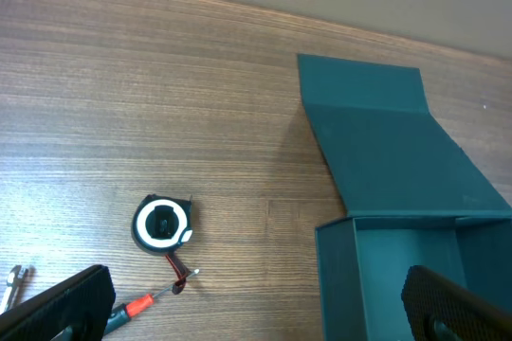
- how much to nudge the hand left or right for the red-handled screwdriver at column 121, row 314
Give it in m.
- Left by 0.123 m.
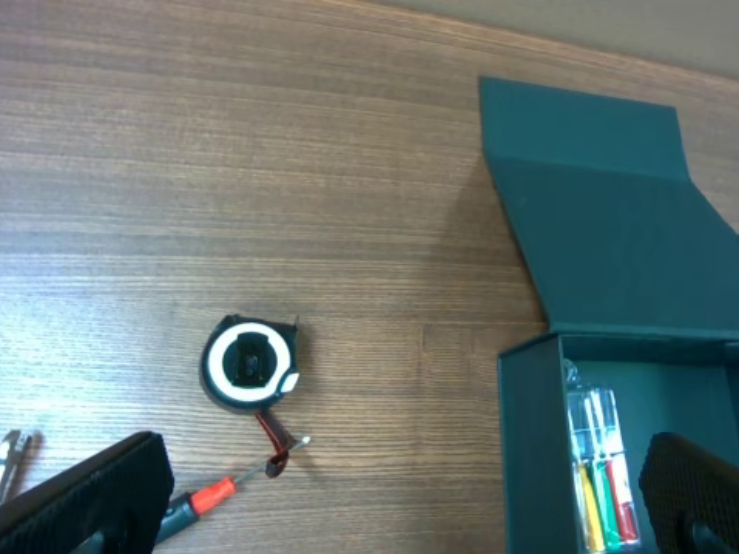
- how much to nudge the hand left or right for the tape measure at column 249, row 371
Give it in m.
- Left by 0.091 m.
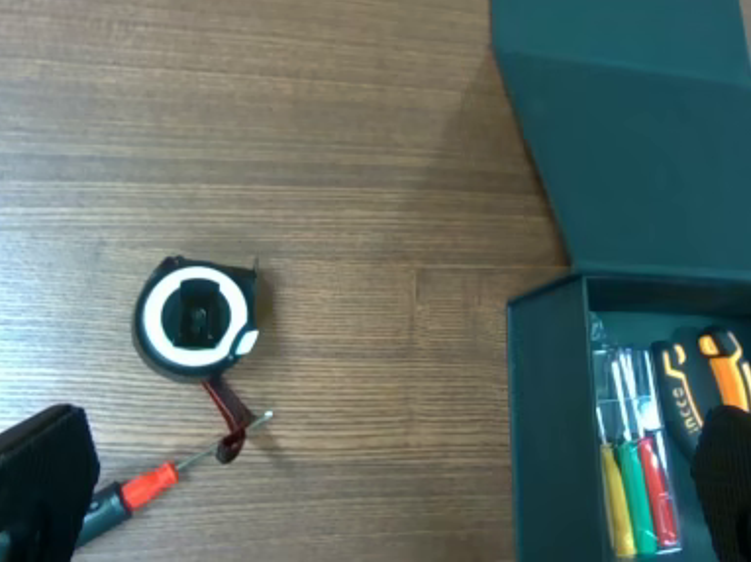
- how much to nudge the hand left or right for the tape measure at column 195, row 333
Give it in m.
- Left by 0.090 m.
